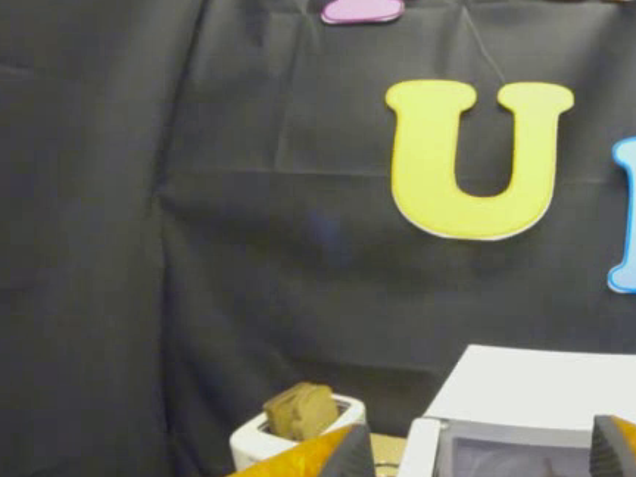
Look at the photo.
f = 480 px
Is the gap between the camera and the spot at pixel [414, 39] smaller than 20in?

no

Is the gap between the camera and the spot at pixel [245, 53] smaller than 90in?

yes

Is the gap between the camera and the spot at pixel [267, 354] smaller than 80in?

yes

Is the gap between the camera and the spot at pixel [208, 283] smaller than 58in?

yes

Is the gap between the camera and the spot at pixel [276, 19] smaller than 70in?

yes

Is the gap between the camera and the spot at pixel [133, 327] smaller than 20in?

no

